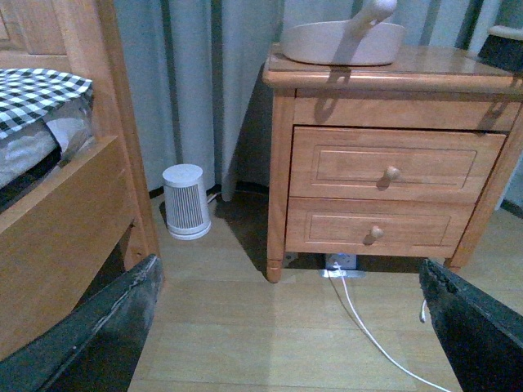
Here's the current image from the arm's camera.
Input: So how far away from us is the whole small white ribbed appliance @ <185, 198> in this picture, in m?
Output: 0.880 metres from the camera.
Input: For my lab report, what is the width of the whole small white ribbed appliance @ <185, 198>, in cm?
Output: 11.5 centimetres
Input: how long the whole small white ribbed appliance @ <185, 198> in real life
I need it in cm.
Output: 21.6 centimetres or so.
